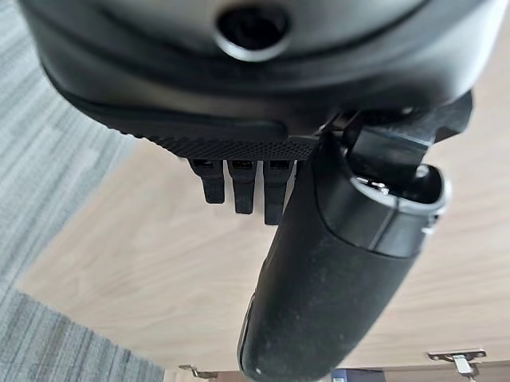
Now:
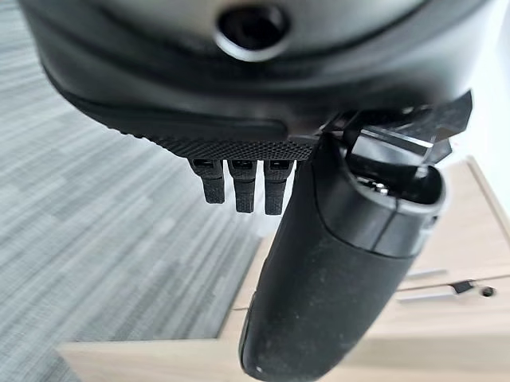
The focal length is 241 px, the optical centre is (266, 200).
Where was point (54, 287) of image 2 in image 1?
out of view
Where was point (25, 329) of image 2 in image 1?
out of view
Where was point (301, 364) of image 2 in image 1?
on the gripper
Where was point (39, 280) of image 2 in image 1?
out of view
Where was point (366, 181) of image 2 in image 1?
on the gripper
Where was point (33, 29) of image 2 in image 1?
on the gripper
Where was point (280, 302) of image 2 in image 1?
on the gripper
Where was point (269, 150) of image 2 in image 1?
on the gripper
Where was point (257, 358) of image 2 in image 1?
on the gripper
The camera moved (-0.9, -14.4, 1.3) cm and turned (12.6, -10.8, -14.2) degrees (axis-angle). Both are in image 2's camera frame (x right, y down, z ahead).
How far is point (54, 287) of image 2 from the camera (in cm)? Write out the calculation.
Same point in image 1: out of view, so can't triangulate
Estimated depth ≈ 56.9 cm
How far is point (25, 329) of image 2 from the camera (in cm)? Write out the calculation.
Same point in image 1: out of view, so can't triangulate
Estimated depth ≈ 50.9 cm
